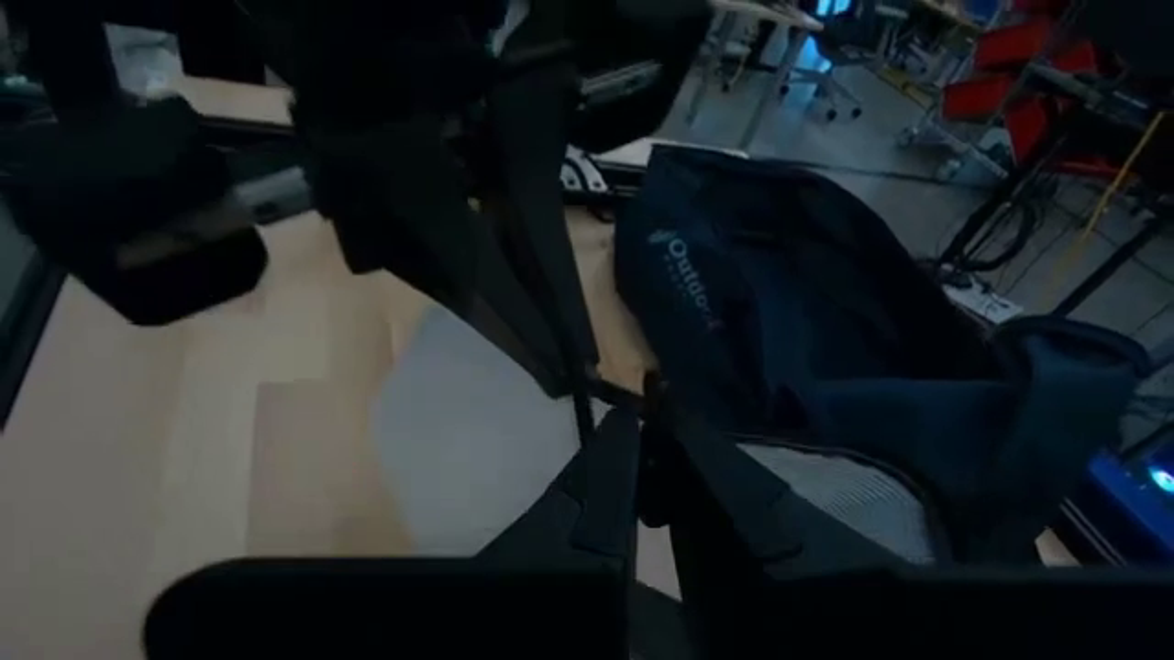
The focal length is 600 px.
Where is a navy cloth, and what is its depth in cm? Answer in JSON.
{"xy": [813, 341], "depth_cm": 56.7}
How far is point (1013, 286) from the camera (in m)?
2.602
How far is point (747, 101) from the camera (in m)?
3.808
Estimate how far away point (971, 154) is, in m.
3.684
